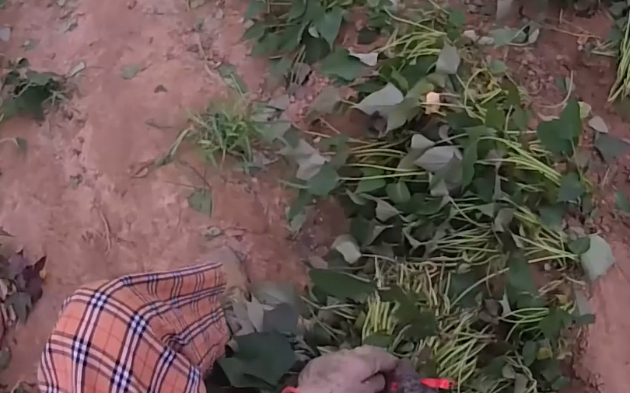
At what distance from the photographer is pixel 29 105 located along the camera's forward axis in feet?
3.212

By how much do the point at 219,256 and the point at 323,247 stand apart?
0.699 feet

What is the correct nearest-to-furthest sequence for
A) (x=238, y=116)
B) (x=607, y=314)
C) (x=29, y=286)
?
(x=607, y=314), (x=29, y=286), (x=238, y=116)

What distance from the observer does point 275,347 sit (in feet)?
1.987

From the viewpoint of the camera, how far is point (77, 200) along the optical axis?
0.906 metres

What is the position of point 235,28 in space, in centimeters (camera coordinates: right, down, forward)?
(-21.5, -42.7, 116.8)

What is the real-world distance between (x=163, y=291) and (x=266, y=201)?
0.455 meters

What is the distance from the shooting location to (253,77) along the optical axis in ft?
3.534

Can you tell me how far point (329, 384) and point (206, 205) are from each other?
1.514 feet

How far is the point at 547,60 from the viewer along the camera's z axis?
3.345 ft

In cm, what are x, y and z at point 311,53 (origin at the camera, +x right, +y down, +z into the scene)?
(-1.1, -30.9, 100.4)

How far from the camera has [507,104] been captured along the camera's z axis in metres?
0.772

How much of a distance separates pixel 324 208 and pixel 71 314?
24.93 inches

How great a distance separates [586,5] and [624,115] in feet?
0.949

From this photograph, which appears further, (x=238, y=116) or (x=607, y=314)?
(x=238, y=116)

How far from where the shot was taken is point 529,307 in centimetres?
63.0

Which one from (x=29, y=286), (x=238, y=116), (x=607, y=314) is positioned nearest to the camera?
(x=607, y=314)

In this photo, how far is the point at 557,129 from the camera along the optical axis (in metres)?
0.660

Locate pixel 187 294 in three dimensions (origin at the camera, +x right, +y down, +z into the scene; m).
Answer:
(-0.155, 0.118, 0.553)

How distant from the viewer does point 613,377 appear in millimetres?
625

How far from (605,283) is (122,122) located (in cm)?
100.5

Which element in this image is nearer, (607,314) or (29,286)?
(607,314)
